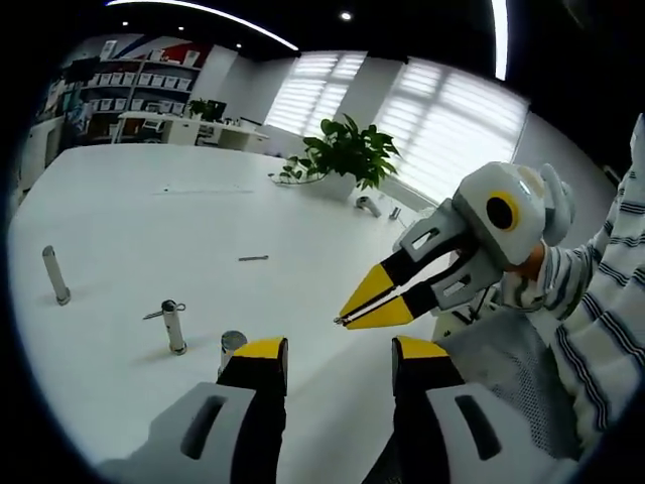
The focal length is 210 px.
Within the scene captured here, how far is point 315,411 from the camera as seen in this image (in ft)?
0.52

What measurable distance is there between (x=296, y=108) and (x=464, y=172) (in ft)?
9.42

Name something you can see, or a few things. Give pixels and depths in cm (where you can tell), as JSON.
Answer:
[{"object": "bench", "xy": [152, 223], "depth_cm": 26.1}, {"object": "bare metal pin", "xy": [233, 351]}]

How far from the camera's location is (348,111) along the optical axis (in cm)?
254.8

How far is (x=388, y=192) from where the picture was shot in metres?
2.40

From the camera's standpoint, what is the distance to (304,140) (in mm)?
815

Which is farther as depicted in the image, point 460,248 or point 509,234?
point 460,248

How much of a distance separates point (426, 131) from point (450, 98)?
58.7 centimetres

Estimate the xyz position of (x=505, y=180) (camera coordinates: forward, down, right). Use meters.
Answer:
(0.095, -0.040, 0.104)

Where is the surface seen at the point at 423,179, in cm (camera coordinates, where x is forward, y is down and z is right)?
(220.3, -75.6, 100.5)

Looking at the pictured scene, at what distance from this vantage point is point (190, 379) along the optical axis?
0.13m

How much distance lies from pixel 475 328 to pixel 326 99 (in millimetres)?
3529

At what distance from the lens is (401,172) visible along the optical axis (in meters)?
2.33

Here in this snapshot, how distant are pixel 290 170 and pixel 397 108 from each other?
2.27 meters

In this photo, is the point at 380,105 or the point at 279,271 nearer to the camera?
the point at 279,271

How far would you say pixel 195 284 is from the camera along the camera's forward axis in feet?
0.72

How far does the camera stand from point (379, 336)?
289 millimetres

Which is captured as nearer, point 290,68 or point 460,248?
point 460,248
